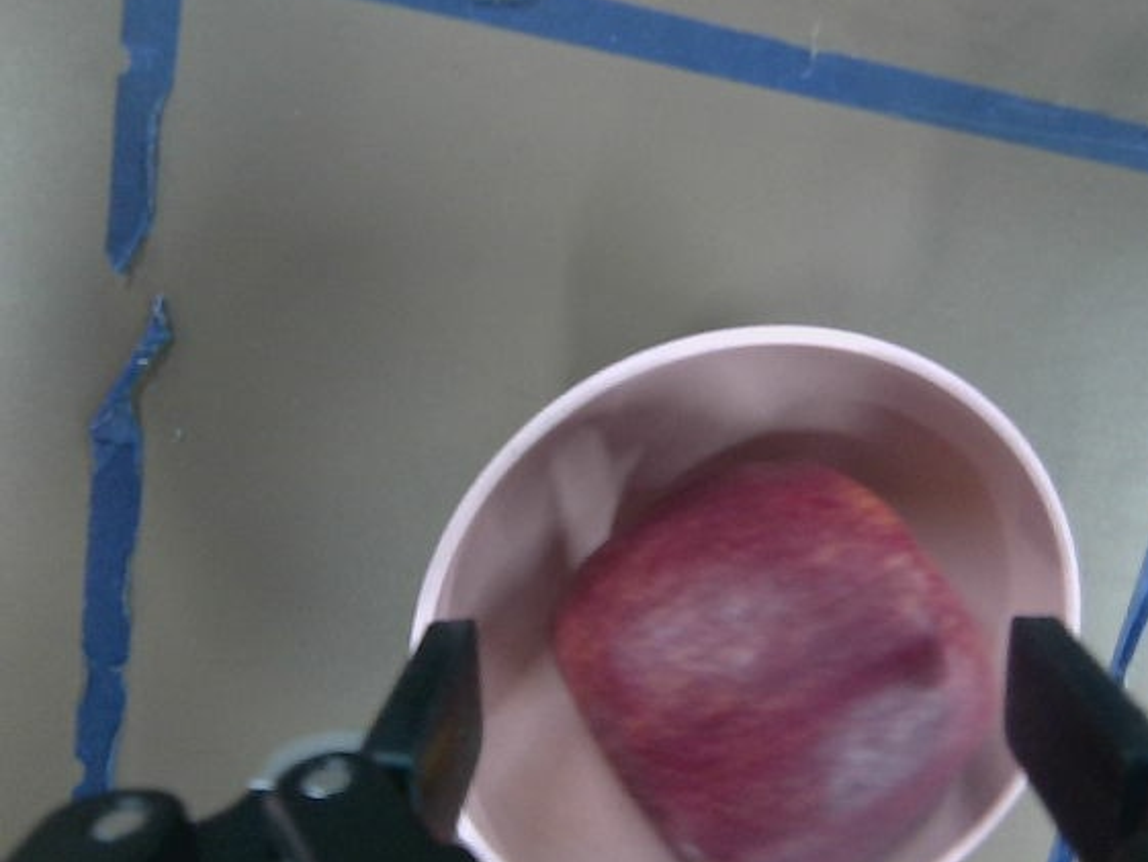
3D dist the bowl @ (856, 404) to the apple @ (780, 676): 2 inches
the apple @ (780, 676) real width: 3 inches
